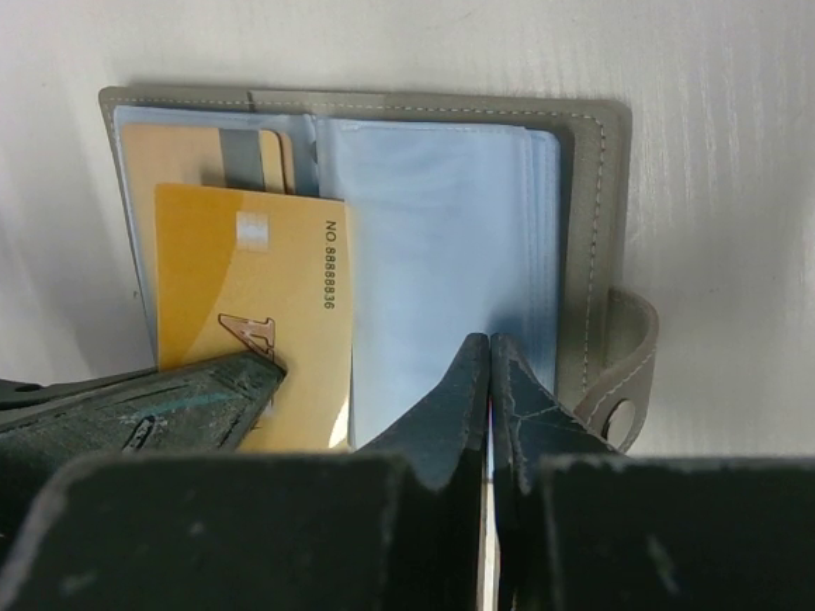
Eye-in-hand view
If this photo were cropped to just its right half, would most of the grey wallet near <609, 329> survive the crop? Answer: Yes.
Scanning the image like a line of English text, which would you come to first, the grey wallet near <609, 329> or the tan credit card near <252, 249>? Answer: The tan credit card.
Which sideways error, left or right from the camera's view, does the tan credit card near <252, 249> have when the gripper is the reference? Answer: Left.
